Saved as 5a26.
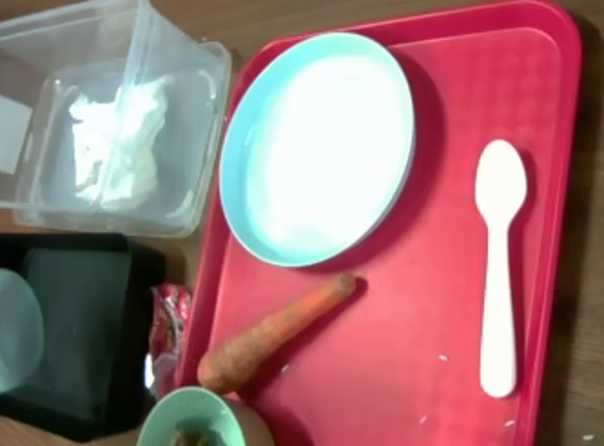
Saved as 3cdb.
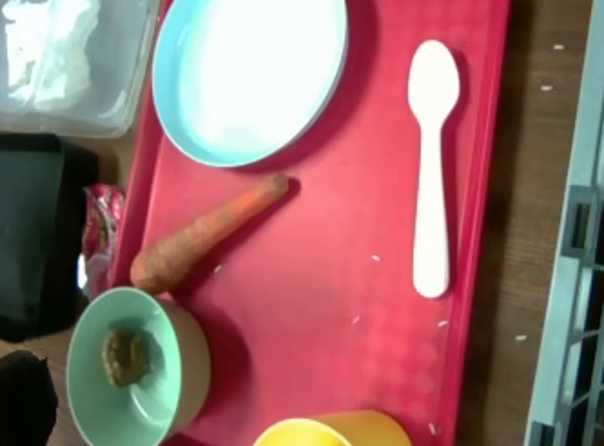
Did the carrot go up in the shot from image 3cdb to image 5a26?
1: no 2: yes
1
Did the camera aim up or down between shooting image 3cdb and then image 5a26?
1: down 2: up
2
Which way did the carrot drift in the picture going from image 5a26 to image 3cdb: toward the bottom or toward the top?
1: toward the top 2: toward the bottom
1
